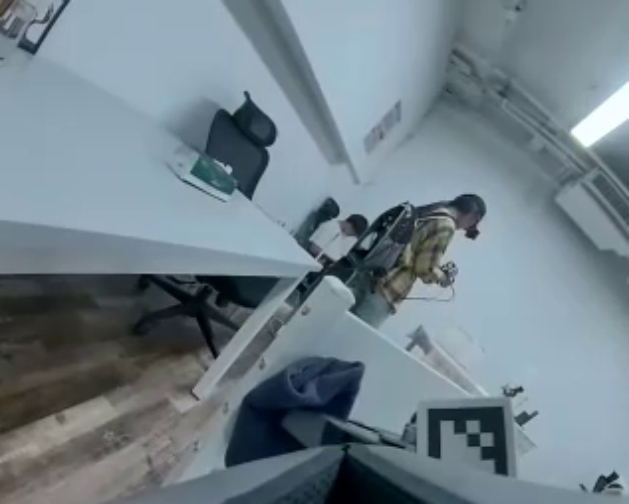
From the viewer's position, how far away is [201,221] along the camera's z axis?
0.49 metres

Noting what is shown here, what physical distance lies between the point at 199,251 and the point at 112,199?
0.13 m

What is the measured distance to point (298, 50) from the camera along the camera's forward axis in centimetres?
139.7

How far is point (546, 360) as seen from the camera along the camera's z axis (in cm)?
255.1

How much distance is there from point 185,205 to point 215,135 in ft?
2.80

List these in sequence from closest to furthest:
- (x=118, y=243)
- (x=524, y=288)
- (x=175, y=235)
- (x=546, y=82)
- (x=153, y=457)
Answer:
(x=118, y=243) < (x=175, y=235) < (x=153, y=457) < (x=546, y=82) < (x=524, y=288)

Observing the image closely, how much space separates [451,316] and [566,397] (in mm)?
1717

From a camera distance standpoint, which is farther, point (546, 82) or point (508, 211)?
point (508, 211)

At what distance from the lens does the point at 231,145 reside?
1.36 metres

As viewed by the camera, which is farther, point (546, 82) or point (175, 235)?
point (546, 82)

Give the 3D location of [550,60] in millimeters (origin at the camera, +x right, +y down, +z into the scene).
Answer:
(1805, -1637, 1844)

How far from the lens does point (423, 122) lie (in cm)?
323.9

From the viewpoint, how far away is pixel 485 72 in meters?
2.36

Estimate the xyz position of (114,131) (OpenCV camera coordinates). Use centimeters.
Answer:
(-41.0, -25.8, 56.1)

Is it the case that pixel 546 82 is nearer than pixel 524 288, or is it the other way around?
pixel 546 82

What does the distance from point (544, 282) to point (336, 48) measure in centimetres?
296.0

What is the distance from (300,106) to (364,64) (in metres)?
0.47

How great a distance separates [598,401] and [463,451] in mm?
4117

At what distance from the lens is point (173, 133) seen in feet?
4.35

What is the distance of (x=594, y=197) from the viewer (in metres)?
2.09

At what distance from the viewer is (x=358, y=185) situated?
3272 mm

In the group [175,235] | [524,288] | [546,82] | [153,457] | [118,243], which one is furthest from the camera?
[524,288]

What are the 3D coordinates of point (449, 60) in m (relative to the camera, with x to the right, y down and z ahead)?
(1.246, -1.916, 2.585)
